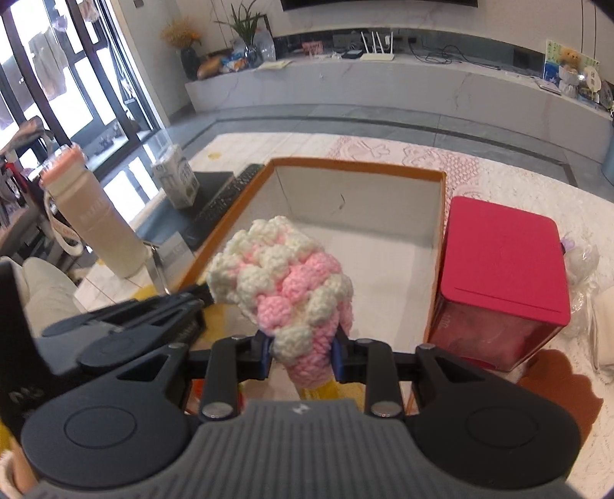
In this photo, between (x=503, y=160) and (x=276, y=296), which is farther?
(x=503, y=160)

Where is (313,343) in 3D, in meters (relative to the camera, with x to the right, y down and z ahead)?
(0.004, 0.031, 0.101)

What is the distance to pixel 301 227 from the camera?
415mm

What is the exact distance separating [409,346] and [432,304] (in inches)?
4.35

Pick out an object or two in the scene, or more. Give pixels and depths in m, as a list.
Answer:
- red box (503, 276): 0.183 m

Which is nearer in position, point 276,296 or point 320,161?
point 276,296

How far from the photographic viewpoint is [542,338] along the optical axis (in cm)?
17.5

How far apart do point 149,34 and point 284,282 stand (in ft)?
8.925

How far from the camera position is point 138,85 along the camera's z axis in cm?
185.6

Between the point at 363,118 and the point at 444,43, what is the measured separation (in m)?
0.760

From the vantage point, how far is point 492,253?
0.197 m

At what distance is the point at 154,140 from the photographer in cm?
210.2

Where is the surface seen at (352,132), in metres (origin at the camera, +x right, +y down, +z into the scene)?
(0.259, -0.657, 1.393)

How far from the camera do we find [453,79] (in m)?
1.170

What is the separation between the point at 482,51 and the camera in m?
1.114

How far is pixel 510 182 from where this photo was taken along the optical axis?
404mm

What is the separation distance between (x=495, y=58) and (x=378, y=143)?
148.6 centimetres

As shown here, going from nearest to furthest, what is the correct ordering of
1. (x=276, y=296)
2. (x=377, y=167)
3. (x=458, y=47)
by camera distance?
1. (x=276, y=296)
2. (x=377, y=167)
3. (x=458, y=47)
